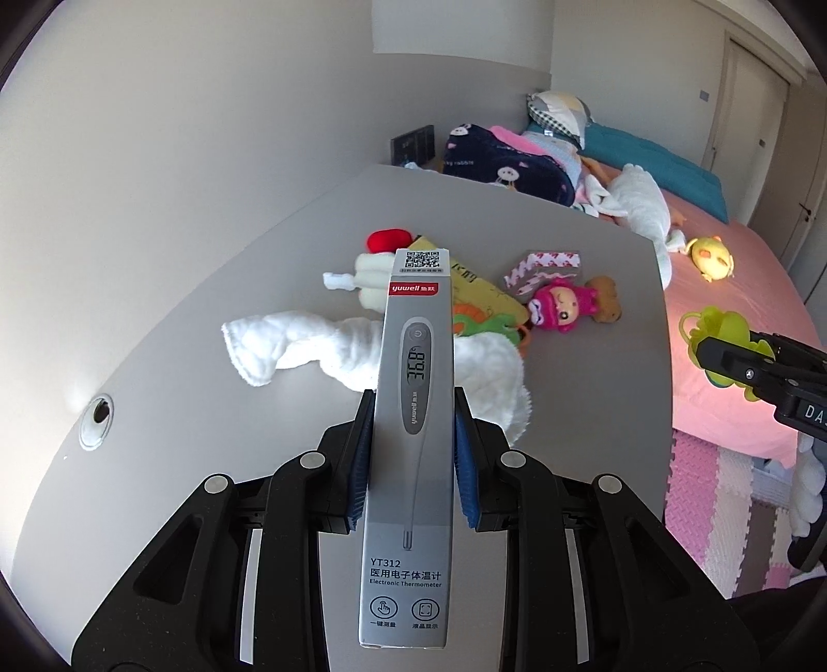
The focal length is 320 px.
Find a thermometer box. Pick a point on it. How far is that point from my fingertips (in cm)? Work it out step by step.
Where the fingertips would meet: pixel (414, 412), depth ≈ 13.1 cm
Thermometer box: pixel (410, 439), depth ≈ 9.6 cm
Ahead = object depth − fingertip depth = 9.6 − 13.1 = -3.5 cm
Right of the fingertips ≈ -0.1 cm
Down from the fingertips ≈ 0.0 cm
Distance = √(ahead² + right² + down²) = √((-3.5)² + (-0.1)² + 0.0²) = 3.5 cm
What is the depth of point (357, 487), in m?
0.08
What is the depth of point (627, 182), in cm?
89.3
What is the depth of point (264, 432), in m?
0.20
